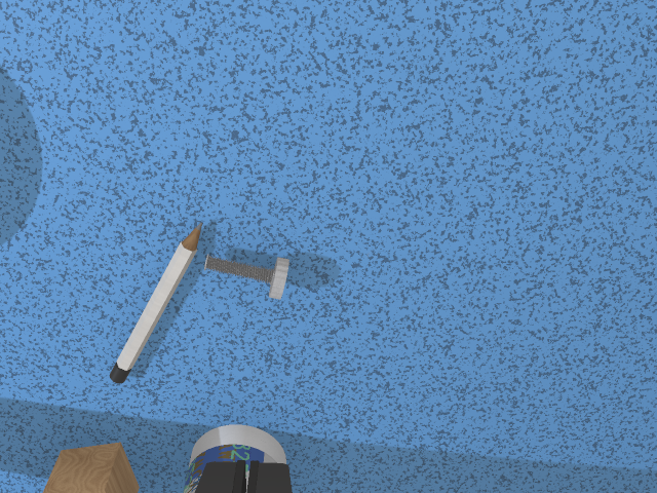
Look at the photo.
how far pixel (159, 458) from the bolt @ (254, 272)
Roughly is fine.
141 mm
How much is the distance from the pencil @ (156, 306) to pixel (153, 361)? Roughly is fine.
40 mm
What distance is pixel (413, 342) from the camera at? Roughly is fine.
376 mm
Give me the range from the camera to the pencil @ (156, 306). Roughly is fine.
356 mm
